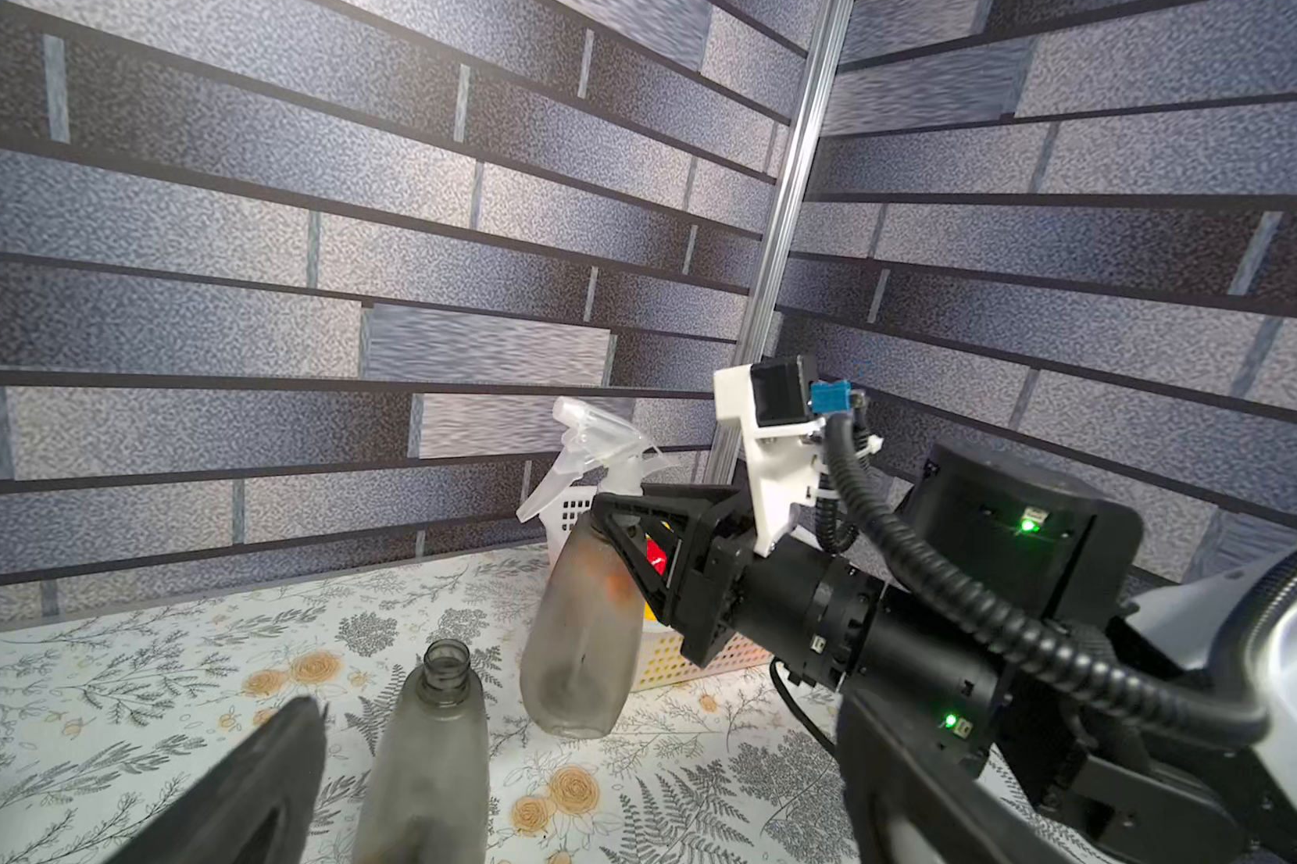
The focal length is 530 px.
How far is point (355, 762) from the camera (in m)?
0.398
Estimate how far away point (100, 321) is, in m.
0.459
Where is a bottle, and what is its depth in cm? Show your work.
Pixel: (422, 822)
Edges: (374, 761), (487, 772)
Apparent size = sqrt((487 - 374)**2 + (772 - 761)**2) = 114 px
True size ~ 6.5 cm
Depth = focal length * true size / apparent size = 530 * 6.5 / 114 = 30.2 cm
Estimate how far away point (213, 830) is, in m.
0.065
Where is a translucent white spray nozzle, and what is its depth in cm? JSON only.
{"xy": [599, 441], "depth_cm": 30.6}
